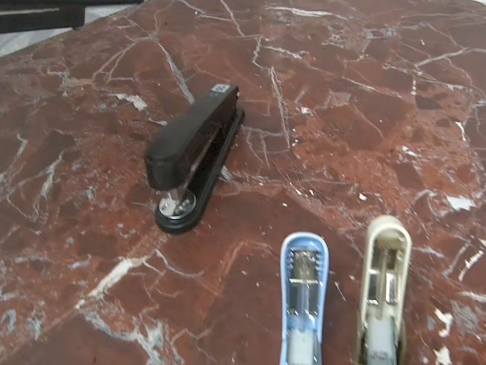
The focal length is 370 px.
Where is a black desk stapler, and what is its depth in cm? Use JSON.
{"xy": [187, 151], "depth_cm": 26.3}
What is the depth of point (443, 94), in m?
0.392
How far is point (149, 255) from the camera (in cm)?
27.3
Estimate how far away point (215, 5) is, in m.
0.556
